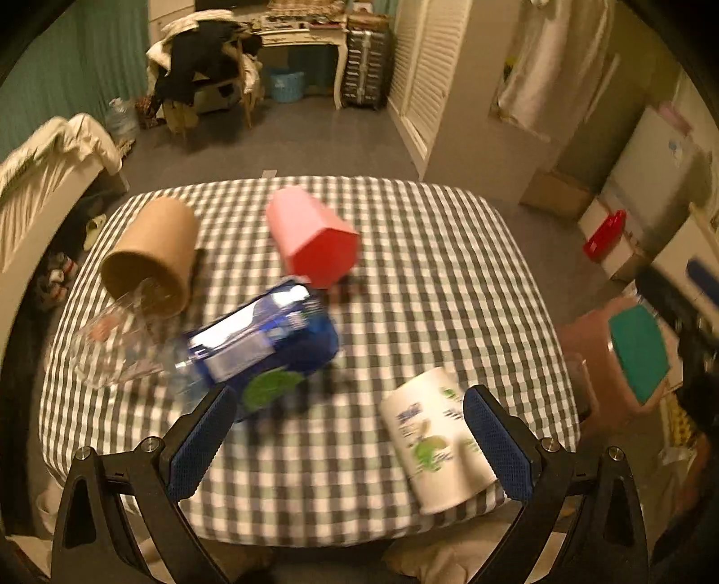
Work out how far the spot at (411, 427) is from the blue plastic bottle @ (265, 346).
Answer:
0.10 m.
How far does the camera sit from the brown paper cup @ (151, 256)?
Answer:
0.16 m.
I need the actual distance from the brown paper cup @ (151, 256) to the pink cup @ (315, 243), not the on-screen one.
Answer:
0.13 m.
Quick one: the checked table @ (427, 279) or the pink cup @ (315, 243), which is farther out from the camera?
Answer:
The checked table.
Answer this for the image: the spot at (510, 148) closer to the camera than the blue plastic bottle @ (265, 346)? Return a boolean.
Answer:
False
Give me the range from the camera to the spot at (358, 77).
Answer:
1.57 m.
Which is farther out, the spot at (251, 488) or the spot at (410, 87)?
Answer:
The spot at (410, 87).
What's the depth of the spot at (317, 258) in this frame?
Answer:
0.22 m.
